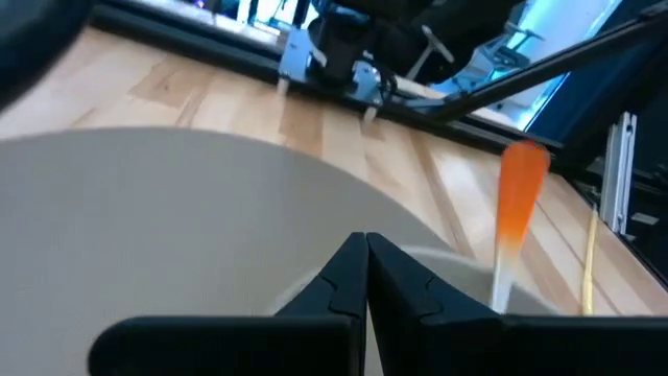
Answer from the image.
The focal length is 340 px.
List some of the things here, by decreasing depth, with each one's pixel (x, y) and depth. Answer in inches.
1. thin wooden stick: [587, 283]; 11.9 in
2. gray round plate: [99, 229]; 7.2 in
3. orange and white utensil: [524, 164]; 5.6 in

